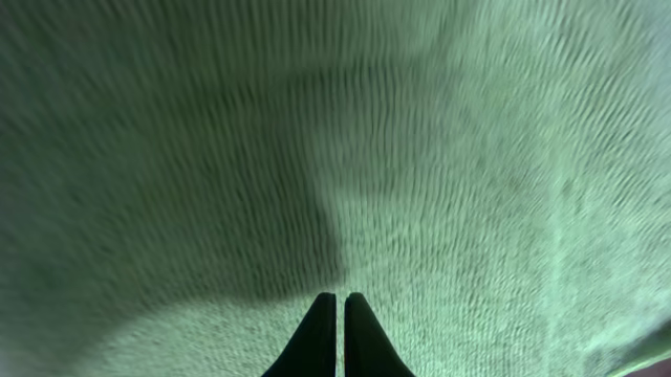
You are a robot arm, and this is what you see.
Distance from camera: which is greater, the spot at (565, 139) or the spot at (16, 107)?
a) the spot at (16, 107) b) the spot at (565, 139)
b
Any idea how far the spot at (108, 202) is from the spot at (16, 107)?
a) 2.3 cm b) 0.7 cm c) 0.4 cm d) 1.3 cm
a
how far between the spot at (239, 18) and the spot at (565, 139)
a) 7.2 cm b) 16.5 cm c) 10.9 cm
c
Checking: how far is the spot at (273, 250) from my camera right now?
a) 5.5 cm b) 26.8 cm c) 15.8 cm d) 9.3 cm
d
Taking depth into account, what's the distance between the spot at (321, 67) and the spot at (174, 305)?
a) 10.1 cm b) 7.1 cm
b
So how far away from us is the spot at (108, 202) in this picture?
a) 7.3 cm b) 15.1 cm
a
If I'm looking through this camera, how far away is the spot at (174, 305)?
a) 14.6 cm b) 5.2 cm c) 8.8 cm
c
